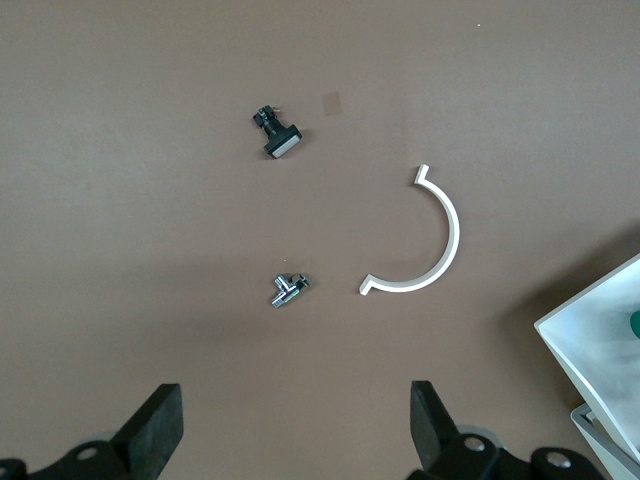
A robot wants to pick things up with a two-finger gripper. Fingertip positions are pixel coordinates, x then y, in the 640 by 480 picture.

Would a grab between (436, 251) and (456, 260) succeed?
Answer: Yes

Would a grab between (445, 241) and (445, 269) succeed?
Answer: No

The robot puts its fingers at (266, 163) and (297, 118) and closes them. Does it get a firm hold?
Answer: Yes

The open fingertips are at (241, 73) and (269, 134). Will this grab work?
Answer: No

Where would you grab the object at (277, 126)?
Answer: [[258, 152], [302, 121]]

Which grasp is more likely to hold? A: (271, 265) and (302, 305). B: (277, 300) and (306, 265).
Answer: A

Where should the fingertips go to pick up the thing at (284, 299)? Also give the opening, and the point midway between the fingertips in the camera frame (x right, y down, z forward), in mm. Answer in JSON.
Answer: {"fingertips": [[266, 295], [311, 275]], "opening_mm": 73, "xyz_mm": [-50, 60, 559]}

